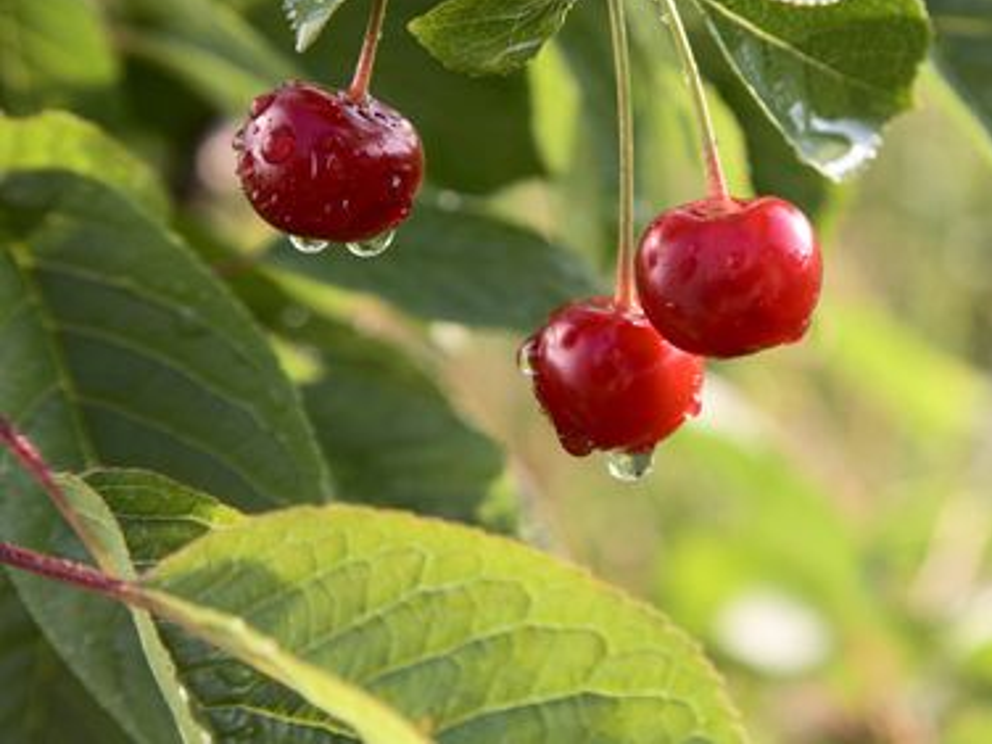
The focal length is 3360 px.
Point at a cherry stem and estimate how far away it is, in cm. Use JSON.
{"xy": [623, 135], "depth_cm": 35.2}
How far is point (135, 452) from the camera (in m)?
0.393
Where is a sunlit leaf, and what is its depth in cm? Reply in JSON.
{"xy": [821, 62], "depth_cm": 35.0}
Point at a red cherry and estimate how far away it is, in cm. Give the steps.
Position in the image: (328, 164)
Endpoints: (236, 138), (418, 188)
Apparent size = √((418 − 236)² + (188 − 138)²) = 189 px
Actual size ≈ 1.9 cm
Depth = focal length × actual size ÷ apparent size = 3360 × 1.9 ÷ 189 = 33.8 cm
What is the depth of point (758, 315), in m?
0.346
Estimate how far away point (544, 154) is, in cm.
50.2
